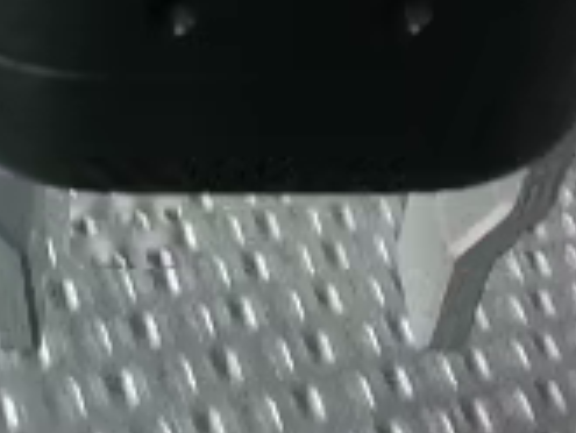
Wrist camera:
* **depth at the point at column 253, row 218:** 28.7 cm
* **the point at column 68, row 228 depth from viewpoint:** 25.3 cm
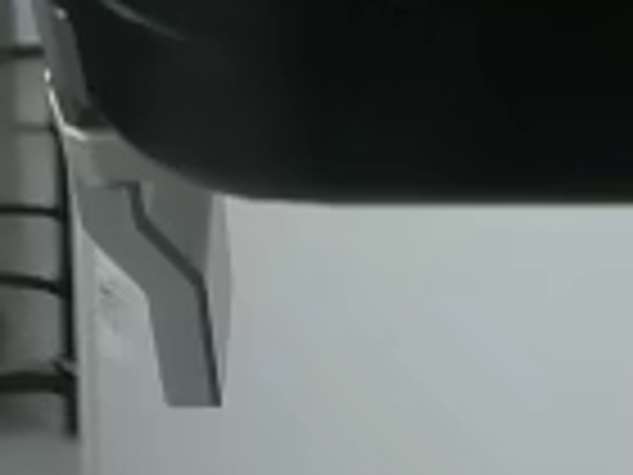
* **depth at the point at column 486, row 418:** 142.1 cm
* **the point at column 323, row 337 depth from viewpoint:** 150.0 cm
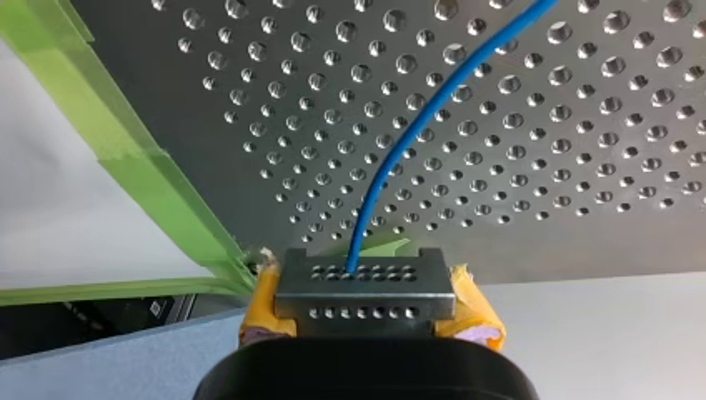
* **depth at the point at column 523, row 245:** 30.0 cm
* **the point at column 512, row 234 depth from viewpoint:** 29.2 cm
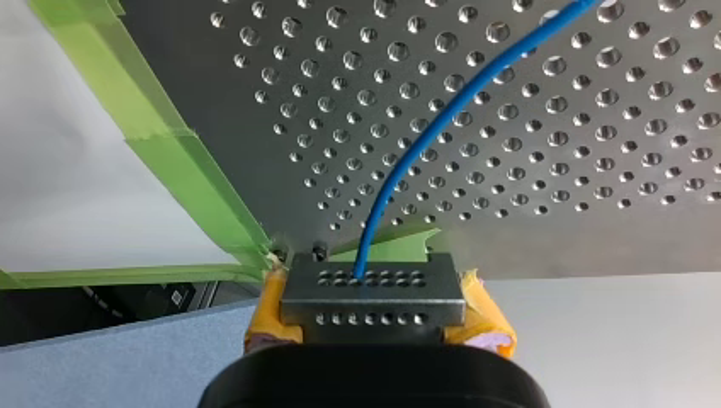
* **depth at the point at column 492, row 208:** 28.2 cm
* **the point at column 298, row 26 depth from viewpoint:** 21.2 cm
